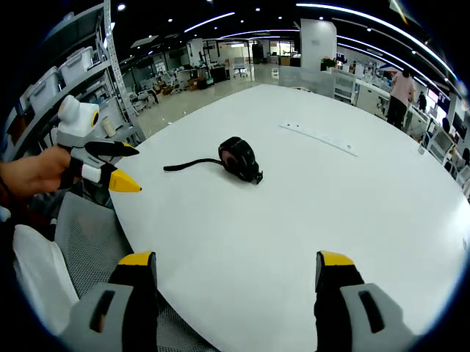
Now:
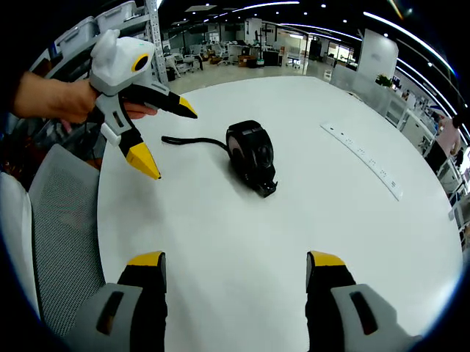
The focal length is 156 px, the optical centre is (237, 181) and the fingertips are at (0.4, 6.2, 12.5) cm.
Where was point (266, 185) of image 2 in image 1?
[255, 175]
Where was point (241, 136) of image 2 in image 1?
[231, 149]
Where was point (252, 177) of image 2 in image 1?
[246, 173]
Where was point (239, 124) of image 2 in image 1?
[226, 141]
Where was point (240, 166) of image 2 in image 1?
[235, 169]
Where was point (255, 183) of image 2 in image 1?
[249, 176]
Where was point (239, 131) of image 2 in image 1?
[228, 146]
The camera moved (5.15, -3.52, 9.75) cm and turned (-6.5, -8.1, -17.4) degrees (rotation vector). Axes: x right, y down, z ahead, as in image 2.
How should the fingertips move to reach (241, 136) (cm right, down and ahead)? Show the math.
In image 1: (231, 149)
Lens distortion: small
Corrected for the turn = (231, 149) rotated by (6.5, 8.1, 17.4) degrees = (266, 133)
Parallax in x = 266 − 241 = 25 px
Pixels from centre = 266 − 237 = 29 px
Depth = (focal length × move right − pixels from centre × move ahead) / parallax = (156 × 5.15 − 29 × 9.75) / 25 = (803.4 − 282.75) / 25 = 520.65 / 25 = 20.8 cm
Right of the camera = (x − centre x) × depth / focal length = (241 − 237) × 20.8 / 156 = 0.5 cm
Down from the camera = (y − centre y) × depth / focal length = (136 − 181) × 20.8 / 156 = -6.0 cm
From the fingertips = (right, down, depth) − fingertips = (0.5, -6.0, 20.8) − (0.4, 6.2, 12.5) = (0.1, -12.2, 8.3) cm
Would closing now pinch that exact spot? no
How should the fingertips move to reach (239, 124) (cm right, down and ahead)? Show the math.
In image 1: (226, 141)
Lens distortion: small
Corrected for the turn = (226, 141) rotated by (6.5, 8.1, 17.4) degrees = (264, 123)
Parallax in x = 264 − 239 = 25 px
Pixels from centre = 264 − 237 = 27 px
Depth = (focal length × move right − pixels from centre × move ahead) / parallax = (156 × 5.15 − 27 × 9.75) / 25 = (803.4 − 263.25) / 25 = 540.15 / 25 = 21.6 cm
Right of the camera ≈ 0.2 cm
Down from the camera ≈ -8.3 cm
From the fingertips = (right, down, depth) − fingertips = (0.2, -8.3, 21.6) − (0.4, 6.2, 12.5) = (-0.2, -14.5, 9.1) cm
Would closing now pinch that exact spot? no
